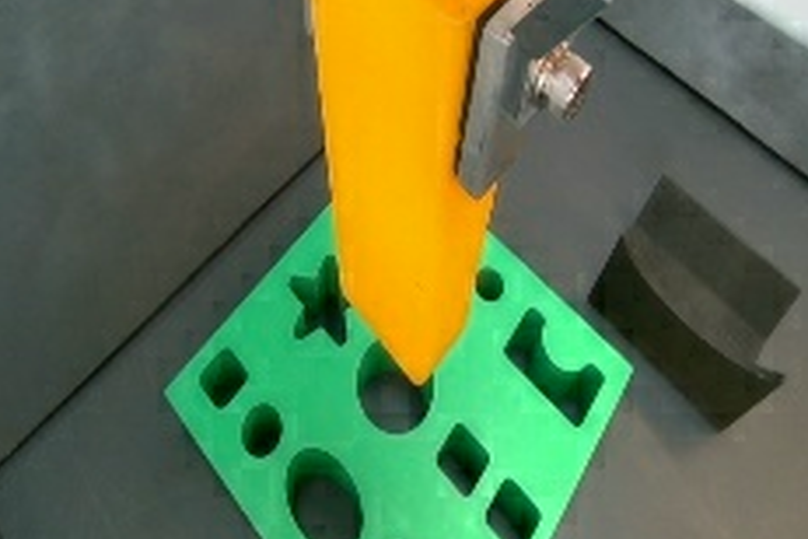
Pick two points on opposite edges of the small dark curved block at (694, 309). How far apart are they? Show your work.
Physical size ≈ 11.2 cm
Edges: (652, 360), (747, 248)
Size in pixels = √((747 − 652)² + (360 − 248)²) = 147 px
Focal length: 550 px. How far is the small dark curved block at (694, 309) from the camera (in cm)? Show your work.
Distance from the camera = focal length × physical size / size in pixels = 550 × 11.2 / 147 = 41.9 cm
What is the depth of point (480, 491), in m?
0.344
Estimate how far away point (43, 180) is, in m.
0.390
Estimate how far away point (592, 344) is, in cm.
38.8
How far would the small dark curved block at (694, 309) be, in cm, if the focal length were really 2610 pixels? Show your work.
Distance from the camera = focal length × physical size / size in pixels = 2610 × 11.2 / 147 = 198.9 cm
